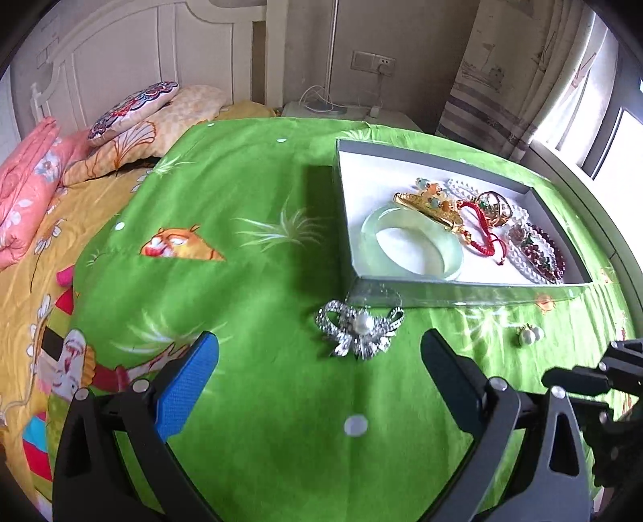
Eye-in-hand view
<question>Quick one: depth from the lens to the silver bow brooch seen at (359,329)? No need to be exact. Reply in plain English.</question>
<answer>The silver bow brooch seen at (359,329) has a depth from the camera of 5 inches.</answer>
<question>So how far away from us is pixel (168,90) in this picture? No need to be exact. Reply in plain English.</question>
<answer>The distance from the camera to pixel (168,90) is 22 inches.</answer>
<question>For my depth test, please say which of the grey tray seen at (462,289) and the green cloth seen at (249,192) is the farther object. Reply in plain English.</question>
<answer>Of the grey tray seen at (462,289) and the green cloth seen at (249,192), the camera is farther from the green cloth.</answer>
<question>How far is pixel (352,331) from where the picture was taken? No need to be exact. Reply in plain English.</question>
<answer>The range from the camera to pixel (352,331) is 5 inches.</answer>
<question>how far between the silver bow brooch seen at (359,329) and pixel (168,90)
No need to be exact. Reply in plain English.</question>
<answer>Measured in 3D, the distance from the silver bow brooch seen at (359,329) to pixel (168,90) is 36 inches.</answer>
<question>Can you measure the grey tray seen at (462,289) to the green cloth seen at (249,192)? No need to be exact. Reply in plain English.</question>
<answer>In the real scene, the grey tray seen at (462,289) and the green cloth seen at (249,192) are separated by 7 inches, point to point.</answer>
